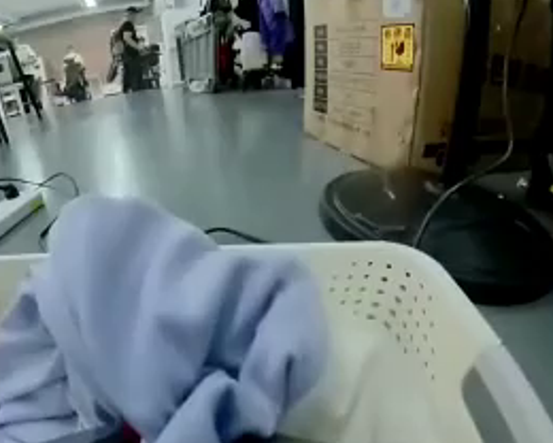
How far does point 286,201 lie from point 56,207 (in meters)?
0.49

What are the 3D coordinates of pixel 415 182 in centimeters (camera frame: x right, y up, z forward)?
(24.5, 7.1, 58.1)

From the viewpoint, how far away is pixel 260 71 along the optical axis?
8.617 feet

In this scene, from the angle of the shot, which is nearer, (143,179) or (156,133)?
(143,179)

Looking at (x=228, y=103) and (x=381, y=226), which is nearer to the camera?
(x=381, y=226)

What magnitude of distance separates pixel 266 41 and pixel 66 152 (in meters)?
1.98

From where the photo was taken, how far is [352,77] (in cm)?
84.7

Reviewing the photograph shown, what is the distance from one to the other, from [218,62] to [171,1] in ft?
7.02

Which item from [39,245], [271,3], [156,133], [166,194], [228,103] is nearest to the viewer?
[39,245]

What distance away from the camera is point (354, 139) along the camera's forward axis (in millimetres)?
901

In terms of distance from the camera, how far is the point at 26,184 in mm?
750

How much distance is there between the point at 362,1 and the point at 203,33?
233.0 cm

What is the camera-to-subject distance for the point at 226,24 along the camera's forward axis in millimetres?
3120

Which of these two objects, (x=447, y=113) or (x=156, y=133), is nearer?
(x=447, y=113)

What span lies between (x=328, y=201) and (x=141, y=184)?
0.42 m

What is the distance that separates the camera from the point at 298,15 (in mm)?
2548

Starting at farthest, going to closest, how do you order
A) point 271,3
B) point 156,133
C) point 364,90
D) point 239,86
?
1. point 239,86
2. point 271,3
3. point 156,133
4. point 364,90

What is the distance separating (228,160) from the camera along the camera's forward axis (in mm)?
867

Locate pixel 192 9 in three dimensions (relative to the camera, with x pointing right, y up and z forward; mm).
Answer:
(-910, 2736, 3755)

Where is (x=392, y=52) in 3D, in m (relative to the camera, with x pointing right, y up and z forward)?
(0.264, 0.368, 0.700)

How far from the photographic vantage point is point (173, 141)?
109.6cm

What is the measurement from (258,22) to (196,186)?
7.721 feet

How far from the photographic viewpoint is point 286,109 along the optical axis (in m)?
1.69
